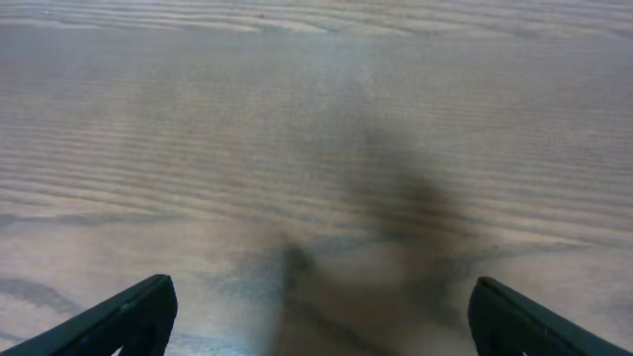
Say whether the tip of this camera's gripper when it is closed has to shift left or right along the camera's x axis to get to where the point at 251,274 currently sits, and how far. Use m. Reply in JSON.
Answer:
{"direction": "left", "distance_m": 0.039}

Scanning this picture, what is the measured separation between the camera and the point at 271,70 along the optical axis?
0.27 m

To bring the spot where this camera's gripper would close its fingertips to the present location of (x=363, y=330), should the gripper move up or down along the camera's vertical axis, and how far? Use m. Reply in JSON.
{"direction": "down", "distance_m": 0.049}

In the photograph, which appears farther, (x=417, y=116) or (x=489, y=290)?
(x=417, y=116)

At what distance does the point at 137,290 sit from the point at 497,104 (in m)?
0.25

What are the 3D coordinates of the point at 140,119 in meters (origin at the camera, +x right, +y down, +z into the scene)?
(-0.140, -0.047, 0.250)

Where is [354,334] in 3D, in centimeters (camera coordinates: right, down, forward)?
(1.9, 8.4, 17.3)

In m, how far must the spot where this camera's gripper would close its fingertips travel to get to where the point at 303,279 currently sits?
0.10

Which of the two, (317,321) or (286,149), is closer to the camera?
(317,321)

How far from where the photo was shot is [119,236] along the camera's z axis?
206 millimetres

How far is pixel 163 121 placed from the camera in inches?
9.76

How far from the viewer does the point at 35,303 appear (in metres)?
0.19

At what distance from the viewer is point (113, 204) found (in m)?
0.22

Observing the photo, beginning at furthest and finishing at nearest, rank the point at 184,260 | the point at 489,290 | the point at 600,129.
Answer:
the point at 600,129
the point at 184,260
the point at 489,290

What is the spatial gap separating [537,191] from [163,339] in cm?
22.0

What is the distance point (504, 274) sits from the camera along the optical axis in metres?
0.18

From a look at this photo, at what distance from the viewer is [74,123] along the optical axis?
0.25m

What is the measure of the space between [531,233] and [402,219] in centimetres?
7.7

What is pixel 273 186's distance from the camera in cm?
21.7

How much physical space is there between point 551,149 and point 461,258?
0.10 metres

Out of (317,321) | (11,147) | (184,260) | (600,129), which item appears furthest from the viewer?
(11,147)

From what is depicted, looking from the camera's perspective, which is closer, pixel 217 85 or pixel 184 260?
pixel 184 260

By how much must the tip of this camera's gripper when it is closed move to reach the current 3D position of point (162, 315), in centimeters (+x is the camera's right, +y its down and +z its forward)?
(-4.3, 0.5, -0.5)

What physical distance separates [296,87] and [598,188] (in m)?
0.22

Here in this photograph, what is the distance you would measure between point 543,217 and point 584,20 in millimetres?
199

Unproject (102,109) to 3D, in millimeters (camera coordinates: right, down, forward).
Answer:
(-175, -56, 257)

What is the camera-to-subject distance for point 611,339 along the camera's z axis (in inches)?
6.49
